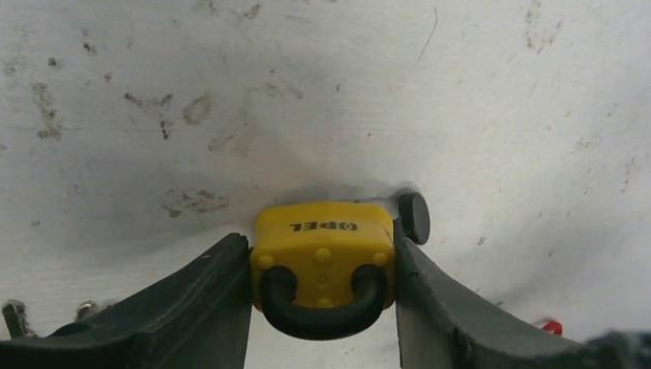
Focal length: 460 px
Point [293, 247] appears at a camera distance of 131mm.
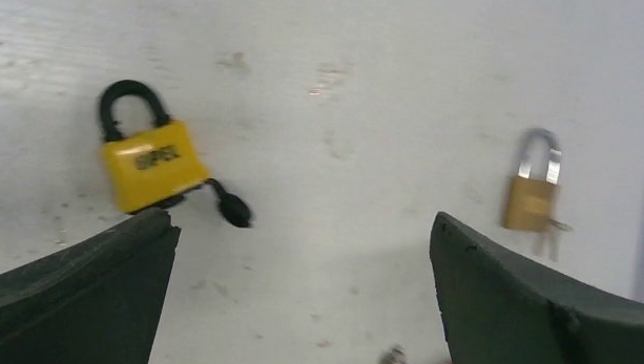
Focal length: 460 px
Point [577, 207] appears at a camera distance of 511mm.
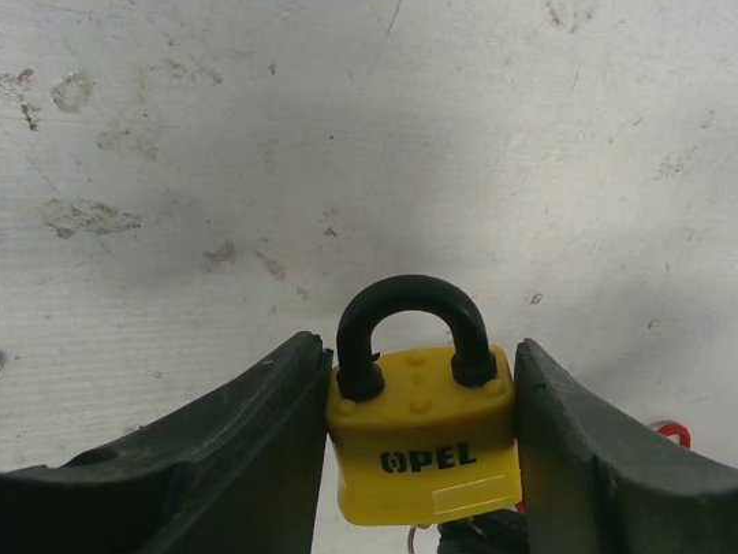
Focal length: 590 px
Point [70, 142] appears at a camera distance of 152mm.
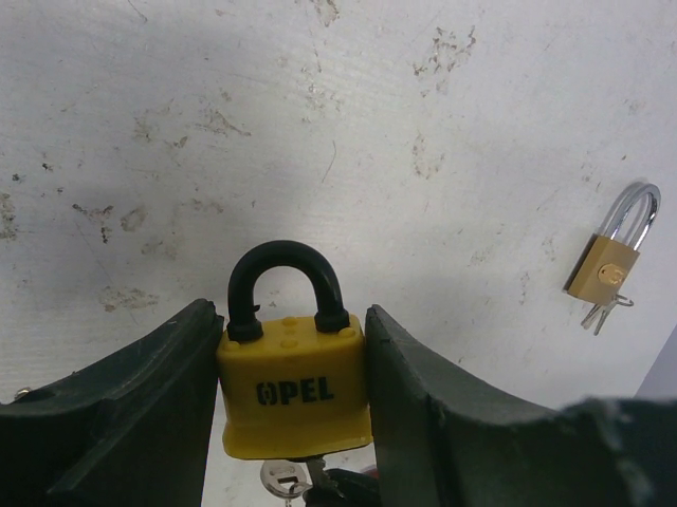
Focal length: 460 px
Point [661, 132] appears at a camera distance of 356mm.
